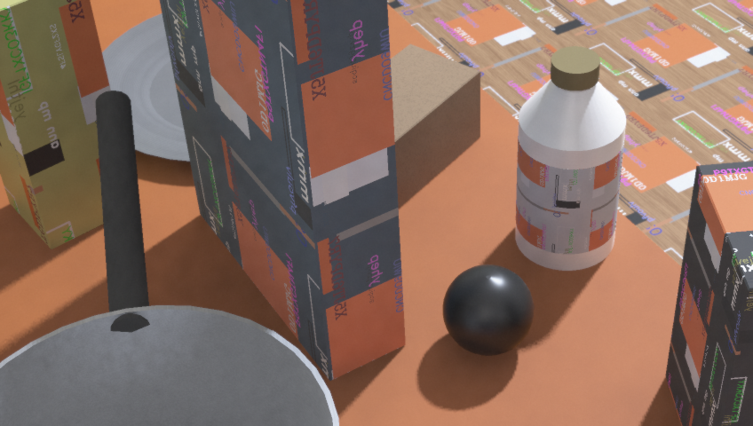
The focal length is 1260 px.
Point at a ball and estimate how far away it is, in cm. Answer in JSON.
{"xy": [487, 310], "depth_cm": 75.6}
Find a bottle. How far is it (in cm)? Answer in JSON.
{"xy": [569, 166], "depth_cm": 79.0}
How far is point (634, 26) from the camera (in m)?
2.532
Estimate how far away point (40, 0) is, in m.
0.784
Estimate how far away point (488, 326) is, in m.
0.757
